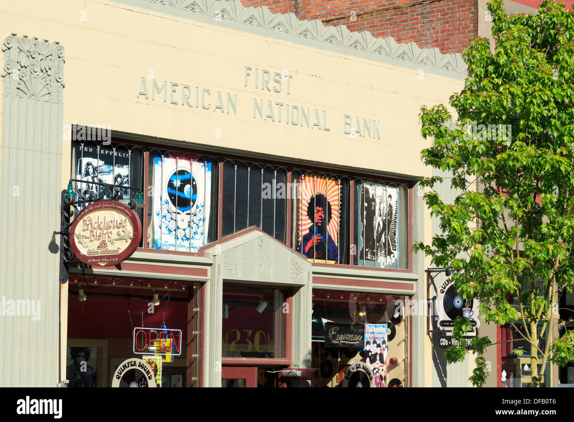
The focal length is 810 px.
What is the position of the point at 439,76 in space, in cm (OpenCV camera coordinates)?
(377, -333, 2007)

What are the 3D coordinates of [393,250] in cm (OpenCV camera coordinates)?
(251, 94, 1922)

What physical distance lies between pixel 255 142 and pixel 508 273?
6.04 meters

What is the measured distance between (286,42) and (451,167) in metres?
5.14

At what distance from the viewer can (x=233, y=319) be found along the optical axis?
55.0 feet

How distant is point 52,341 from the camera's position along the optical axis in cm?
1418

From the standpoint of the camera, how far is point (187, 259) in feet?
52.8

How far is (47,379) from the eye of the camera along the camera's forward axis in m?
14.0

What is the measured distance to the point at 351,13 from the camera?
25045 mm

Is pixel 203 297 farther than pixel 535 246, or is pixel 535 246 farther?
pixel 203 297

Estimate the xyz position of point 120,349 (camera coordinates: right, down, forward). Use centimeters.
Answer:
(-330, 275, 1607)

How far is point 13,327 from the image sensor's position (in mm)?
13789

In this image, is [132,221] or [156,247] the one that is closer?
[132,221]

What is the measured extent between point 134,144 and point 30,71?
2.41 m

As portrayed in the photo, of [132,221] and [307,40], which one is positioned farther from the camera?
[307,40]

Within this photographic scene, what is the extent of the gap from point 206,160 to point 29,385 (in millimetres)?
5679

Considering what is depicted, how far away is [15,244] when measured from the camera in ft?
45.9

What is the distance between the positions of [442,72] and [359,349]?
7.14 m

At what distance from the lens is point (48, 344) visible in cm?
1412

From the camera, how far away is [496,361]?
20575 mm

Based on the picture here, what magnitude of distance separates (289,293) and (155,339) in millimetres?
3253
